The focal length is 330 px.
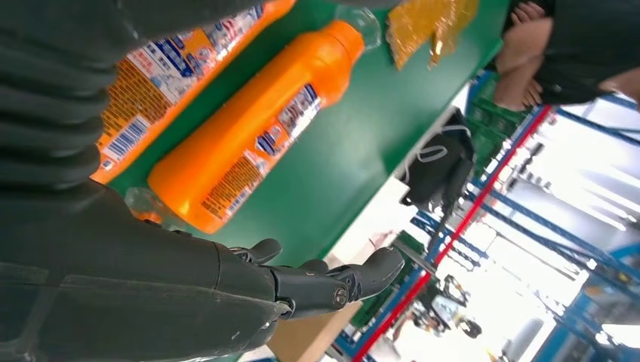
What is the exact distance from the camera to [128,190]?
29.9cm

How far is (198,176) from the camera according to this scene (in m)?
0.288

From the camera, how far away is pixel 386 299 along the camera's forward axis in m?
2.188

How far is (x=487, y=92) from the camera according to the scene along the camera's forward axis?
239.1 centimetres

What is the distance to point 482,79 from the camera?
243.2 cm

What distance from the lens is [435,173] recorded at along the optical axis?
86.8cm
